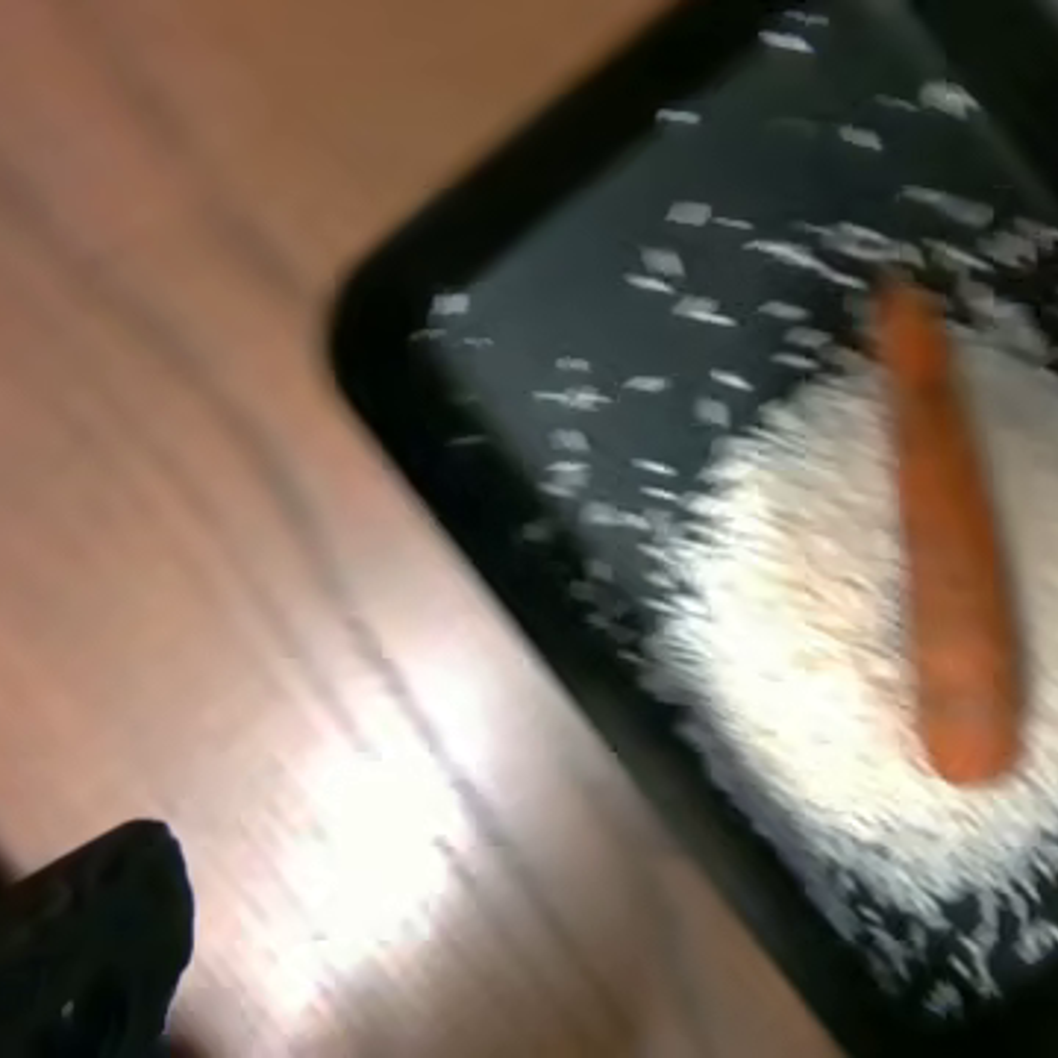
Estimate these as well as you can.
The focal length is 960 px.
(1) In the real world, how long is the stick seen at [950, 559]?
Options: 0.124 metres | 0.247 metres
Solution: 0.124 metres
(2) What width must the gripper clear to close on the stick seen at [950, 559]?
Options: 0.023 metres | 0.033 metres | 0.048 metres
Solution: 0.023 metres
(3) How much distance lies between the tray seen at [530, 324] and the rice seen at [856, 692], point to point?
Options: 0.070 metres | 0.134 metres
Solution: 0.134 metres
